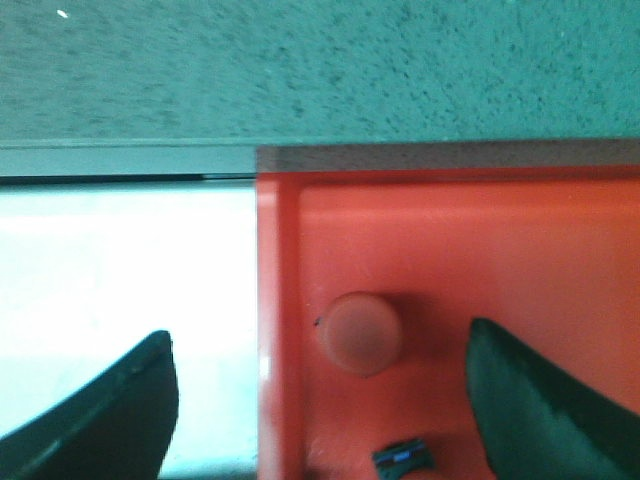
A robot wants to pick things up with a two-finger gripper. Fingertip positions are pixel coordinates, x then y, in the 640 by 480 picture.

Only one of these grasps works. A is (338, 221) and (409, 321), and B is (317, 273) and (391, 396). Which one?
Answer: B

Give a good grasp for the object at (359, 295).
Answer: [[336, 389], [375, 275]]

